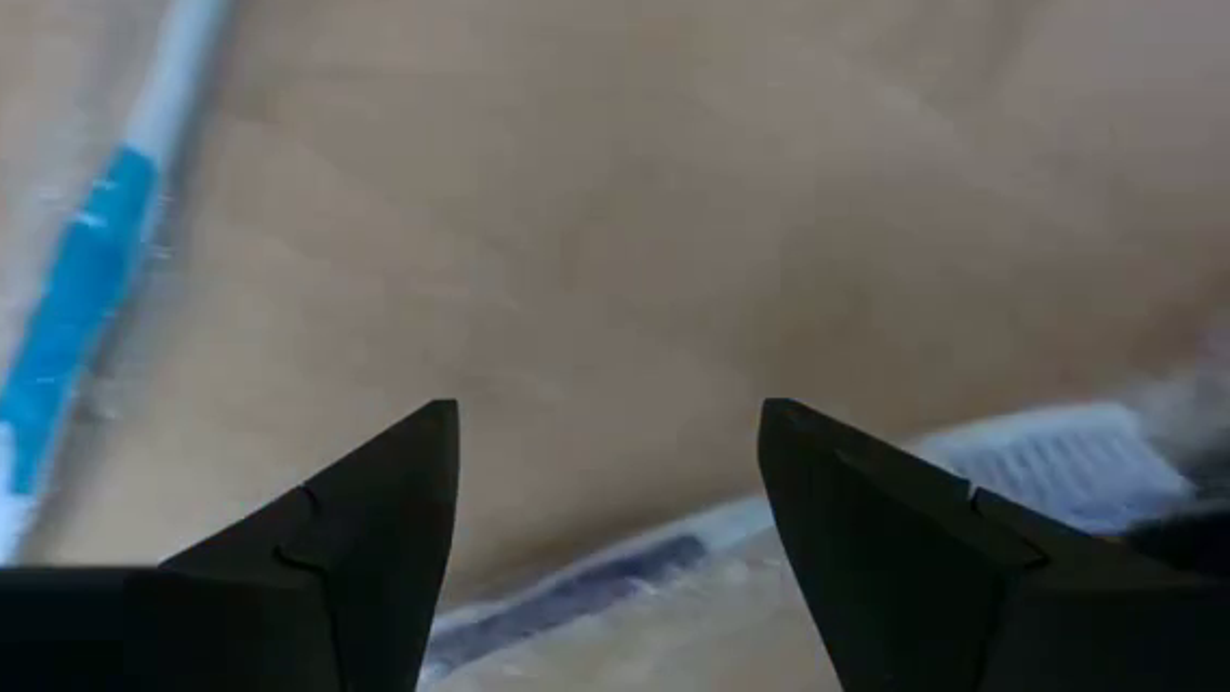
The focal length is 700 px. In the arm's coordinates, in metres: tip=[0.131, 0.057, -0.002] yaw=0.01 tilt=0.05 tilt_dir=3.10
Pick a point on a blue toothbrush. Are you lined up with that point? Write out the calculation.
Blue toothbrush: at (65, 325)
Going straight down, the gripper lands at: (607, 396)
Offset right in the picture ≈ -0.091 m
Offset up in the picture ≈ 0.011 m
Picture right, in the arm's axes = (cos(yaw), sin(yaw)) = (cos(0.01), sin(0.01)) = (1.000, 0.010)
Picture up, in the arm's axes = (-sin(yaw), cos(yaw)) = (-0.010, 1.000)
Move = offset right × picture right + offset up × picture up = -0.091 × (1.000, 0.010) + 0.011 × (-0.010, 1.000) = (-0.091, 0.010) m
Goal = tip + move = (0.131, 0.057) + (-0.091, 0.010) = (0.040, 0.067) m
Length of the move = √((-0.091)² + 0.010²) = 0.092 m
Lined up (within 0.02 m)? 0.092 ≥ 0.02, so no
